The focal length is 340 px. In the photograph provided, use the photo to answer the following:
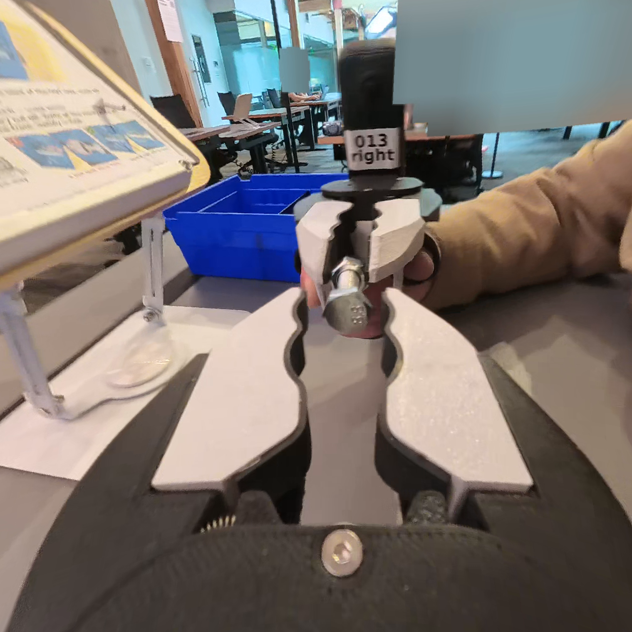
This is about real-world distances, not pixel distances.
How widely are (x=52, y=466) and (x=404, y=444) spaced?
1.043 feet

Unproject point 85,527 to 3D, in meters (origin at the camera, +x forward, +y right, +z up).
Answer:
(0.059, -0.038, -0.035)

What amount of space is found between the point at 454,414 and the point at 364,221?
0.184 m

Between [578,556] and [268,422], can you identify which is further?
[268,422]

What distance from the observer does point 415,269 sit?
0.232 metres

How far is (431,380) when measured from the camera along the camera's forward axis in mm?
82

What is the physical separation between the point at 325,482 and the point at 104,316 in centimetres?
38.3

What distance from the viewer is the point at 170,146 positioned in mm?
353

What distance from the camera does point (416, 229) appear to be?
16.6 cm

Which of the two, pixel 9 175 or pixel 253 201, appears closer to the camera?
pixel 9 175

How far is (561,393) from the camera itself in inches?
10.52

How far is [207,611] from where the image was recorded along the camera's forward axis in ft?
0.146

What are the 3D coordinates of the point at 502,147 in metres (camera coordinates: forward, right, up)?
(4.498, 2.625, 2.362)

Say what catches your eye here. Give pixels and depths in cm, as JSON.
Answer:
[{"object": "grey table", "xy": [572, 395], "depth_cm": 26.3}, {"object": "instruction board", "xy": [53, 162], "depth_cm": 25.9}, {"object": "steel hex bolt", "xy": [345, 311], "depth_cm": 12.5}, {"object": "white base plate", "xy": [88, 417], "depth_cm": 31.6}, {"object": "blue divided bin", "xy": [244, 231], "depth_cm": 44.9}]

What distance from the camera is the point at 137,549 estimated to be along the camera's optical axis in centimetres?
5.5

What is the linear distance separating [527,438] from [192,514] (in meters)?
0.066

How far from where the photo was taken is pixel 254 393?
3.22 inches

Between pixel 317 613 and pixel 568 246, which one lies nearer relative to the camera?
pixel 317 613
